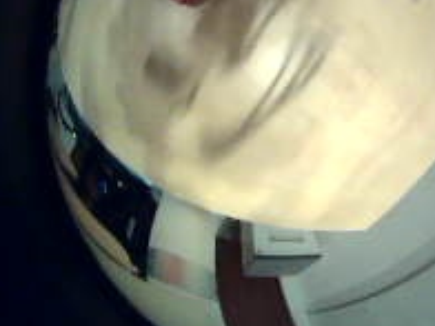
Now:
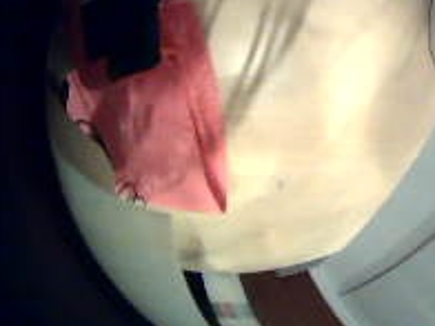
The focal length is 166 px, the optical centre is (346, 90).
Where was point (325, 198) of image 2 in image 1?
[423, 70]
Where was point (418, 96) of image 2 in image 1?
out of view
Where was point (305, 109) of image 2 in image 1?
out of view
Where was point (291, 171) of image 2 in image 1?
out of view
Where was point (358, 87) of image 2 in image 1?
out of view
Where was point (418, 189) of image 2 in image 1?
out of view
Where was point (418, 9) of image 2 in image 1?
out of view
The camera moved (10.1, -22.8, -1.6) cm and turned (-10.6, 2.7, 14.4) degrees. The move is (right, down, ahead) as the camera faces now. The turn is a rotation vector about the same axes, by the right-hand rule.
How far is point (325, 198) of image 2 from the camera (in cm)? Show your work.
In image 1: (423, 70)
Lens distortion: too large to triangulate
Depth by eye ≈ 20.1 cm
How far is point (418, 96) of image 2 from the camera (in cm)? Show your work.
In image 1: out of view, so can't triangulate
Depth by eye ≈ 21.5 cm
